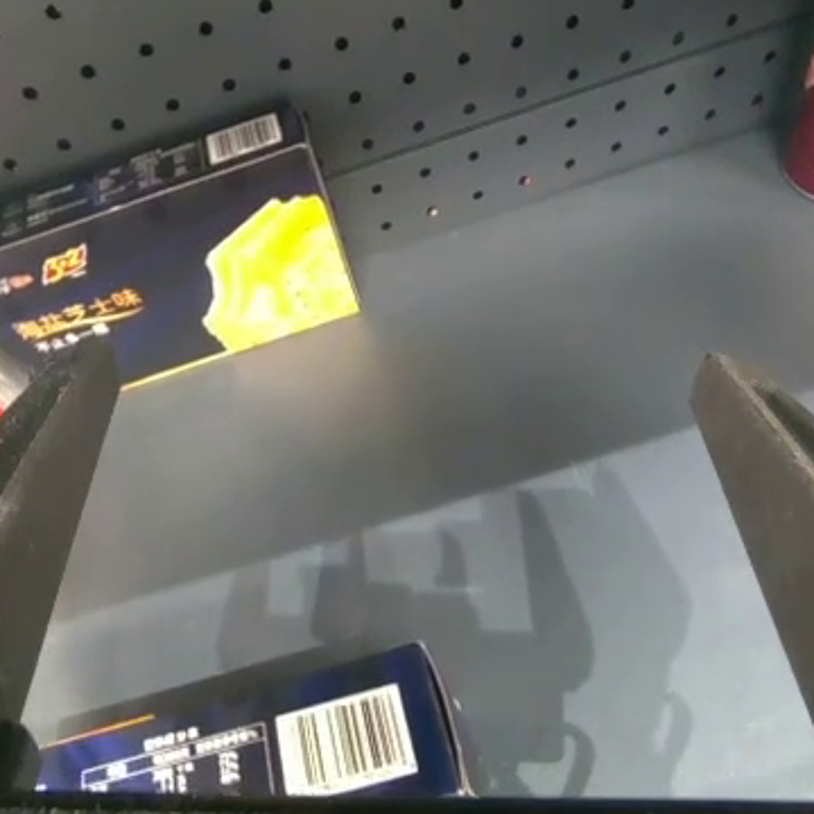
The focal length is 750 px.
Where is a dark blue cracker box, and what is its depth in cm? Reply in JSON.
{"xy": [168, 249], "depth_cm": 31.6}
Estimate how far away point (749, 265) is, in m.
0.342
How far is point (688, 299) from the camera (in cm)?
33.9
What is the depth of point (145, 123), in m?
0.312
